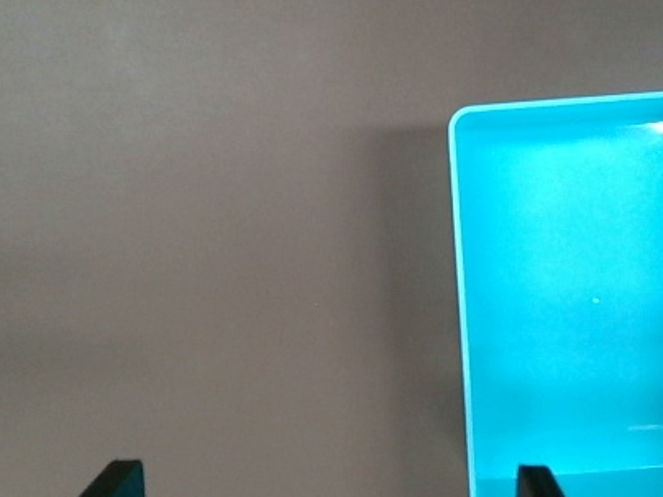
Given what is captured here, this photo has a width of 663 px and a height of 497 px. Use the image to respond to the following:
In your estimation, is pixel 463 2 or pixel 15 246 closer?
pixel 463 2

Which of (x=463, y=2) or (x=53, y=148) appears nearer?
(x=463, y=2)

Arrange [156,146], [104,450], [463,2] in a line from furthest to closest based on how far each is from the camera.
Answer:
[104,450] > [156,146] > [463,2]

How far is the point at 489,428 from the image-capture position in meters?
0.525

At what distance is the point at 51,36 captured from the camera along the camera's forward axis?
0.517 meters

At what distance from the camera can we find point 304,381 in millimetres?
536

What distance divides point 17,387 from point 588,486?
0.487m

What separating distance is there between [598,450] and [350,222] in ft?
0.935

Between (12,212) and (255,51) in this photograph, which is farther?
(12,212)

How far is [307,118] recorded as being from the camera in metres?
0.508

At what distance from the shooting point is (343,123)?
50.6 cm

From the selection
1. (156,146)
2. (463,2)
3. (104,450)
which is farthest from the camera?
(104,450)

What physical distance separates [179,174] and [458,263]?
239 millimetres

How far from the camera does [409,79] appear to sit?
49.8 centimetres

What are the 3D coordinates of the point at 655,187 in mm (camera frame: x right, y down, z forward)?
(260, -49, 490)

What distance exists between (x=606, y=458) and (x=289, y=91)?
404 millimetres

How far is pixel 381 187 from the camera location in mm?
510

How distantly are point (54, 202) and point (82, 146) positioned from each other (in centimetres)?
5.2

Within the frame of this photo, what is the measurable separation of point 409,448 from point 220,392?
16.7cm

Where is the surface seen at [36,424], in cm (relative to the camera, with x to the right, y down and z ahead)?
(-25.2, 15.1, 56.1)

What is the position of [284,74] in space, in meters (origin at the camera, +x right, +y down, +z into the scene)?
(-0.036, -0.137, 0.505)

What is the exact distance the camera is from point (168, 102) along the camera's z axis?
1.694 feet

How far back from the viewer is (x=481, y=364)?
20.45 inches
